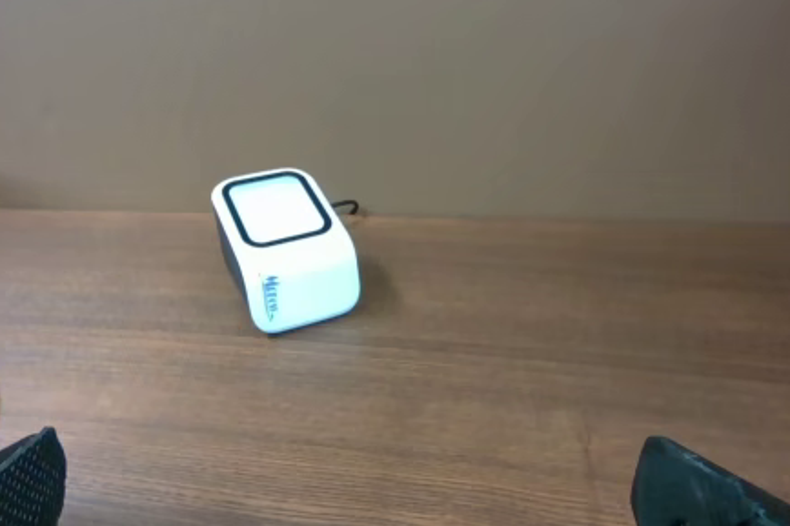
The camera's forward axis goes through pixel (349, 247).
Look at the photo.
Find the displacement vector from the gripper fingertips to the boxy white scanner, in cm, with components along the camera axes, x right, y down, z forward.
-4.5, -3.4, 34.7
